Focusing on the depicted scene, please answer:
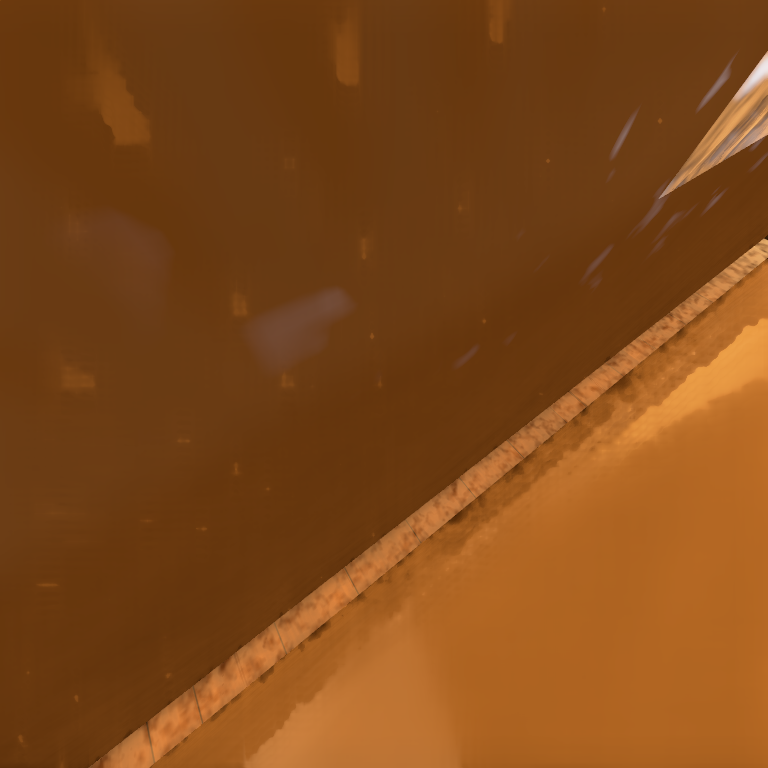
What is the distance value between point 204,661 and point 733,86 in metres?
1.104

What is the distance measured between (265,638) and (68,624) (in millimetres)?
1115

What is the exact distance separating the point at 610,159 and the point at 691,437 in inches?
5.91

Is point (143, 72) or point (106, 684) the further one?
point (106, 684)

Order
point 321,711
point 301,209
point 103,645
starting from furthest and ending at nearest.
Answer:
point 103,645, point 321,711, point 301,209

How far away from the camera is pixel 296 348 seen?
0.376 ft

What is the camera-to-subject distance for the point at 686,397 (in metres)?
0.119

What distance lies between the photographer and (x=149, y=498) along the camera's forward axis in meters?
0.128

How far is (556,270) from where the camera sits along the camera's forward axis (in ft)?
0.702

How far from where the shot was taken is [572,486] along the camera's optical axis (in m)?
0.125

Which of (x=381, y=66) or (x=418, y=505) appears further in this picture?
(x=418, y=505)

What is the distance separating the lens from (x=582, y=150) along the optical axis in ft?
0.428

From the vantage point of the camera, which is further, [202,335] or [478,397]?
[478,397]

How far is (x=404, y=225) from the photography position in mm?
102

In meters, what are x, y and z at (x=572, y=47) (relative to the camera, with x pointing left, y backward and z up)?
(-0.058, -0.091, 0.103)

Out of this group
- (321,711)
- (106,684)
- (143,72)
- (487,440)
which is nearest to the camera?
(143,72)

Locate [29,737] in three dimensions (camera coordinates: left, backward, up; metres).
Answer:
(0.338, -0.283, -0.337)

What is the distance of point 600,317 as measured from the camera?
0.463 metres

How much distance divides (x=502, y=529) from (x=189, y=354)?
0.160 m

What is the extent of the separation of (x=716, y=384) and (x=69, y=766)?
3.889ft

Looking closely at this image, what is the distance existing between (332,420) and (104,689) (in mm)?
432

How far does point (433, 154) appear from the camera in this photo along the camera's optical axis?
89 millimetres

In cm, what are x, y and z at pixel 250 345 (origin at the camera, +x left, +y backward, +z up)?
(4.5, -10.0, 1.3)
